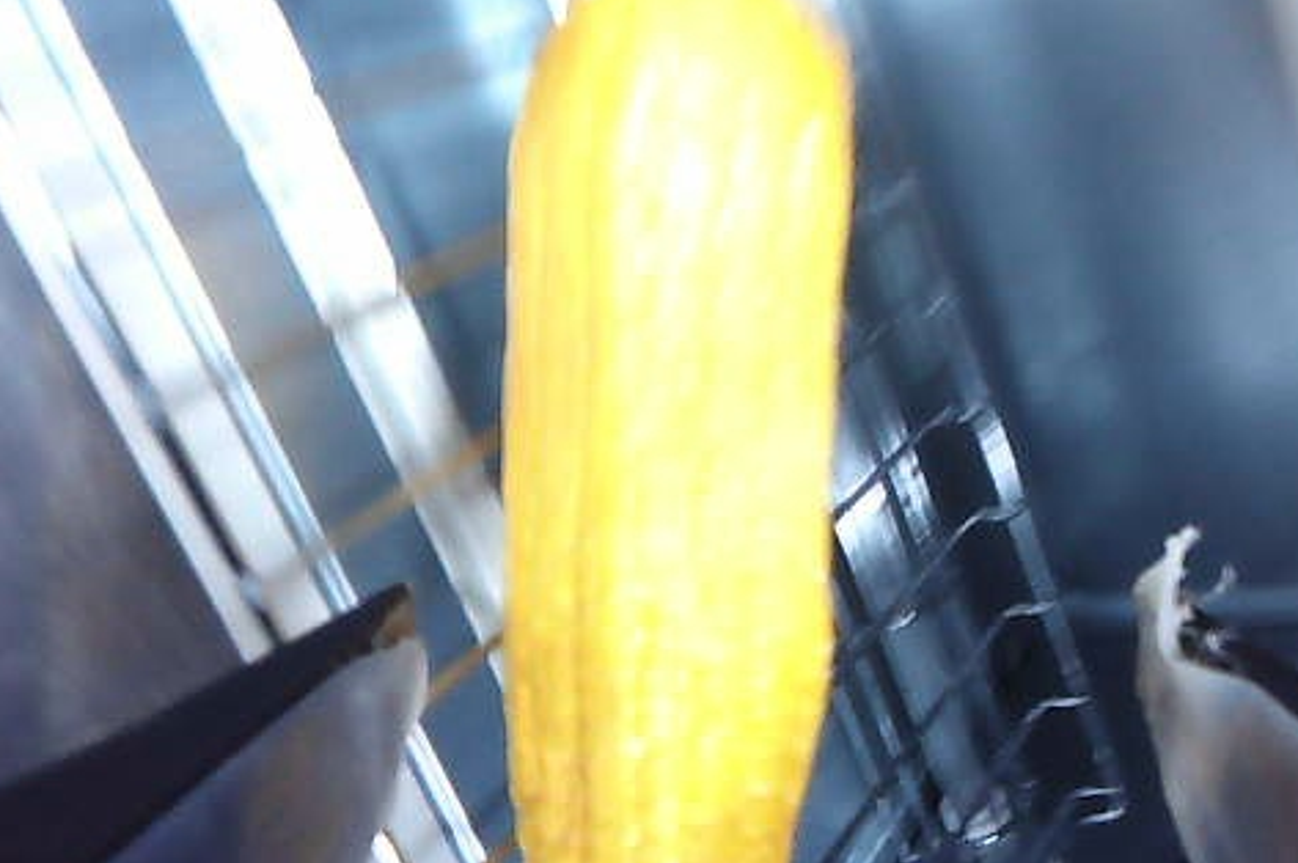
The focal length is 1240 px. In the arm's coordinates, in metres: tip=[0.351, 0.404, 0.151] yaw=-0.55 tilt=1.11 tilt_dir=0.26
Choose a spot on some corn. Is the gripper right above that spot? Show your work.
Corn: pixel (677, 471)
Where the gripper would land: (555, 643)
Offset right in the image ≈ 0.003 m
Offset up in the image ≈ 0.020 m
Image right, in the arm's axes = (cos(yaw), sin(yaw)) = (cos(-0.55), sin(-0.55)) = (0.853, -0.523)
Image up, in the arm's axes = (-sin(yaw), cos(yaw)) = (0.523, 0.853)
Move = offset right * image right + offset up * image up = 0.003 * (0.853, -0.523) + 0.020 * (0.523, 0.853) = (0.013, 0.015) m
Target = tip + move = (0.351, 0.404) + (0.013, 0.015) = (0.364, 0.419) m
Distance to move = sqrt(0.013^2 + 0.015^2) = 0.01985 m
Lined up (within 0.02 m)? 0.01985 < 0.02, so yes
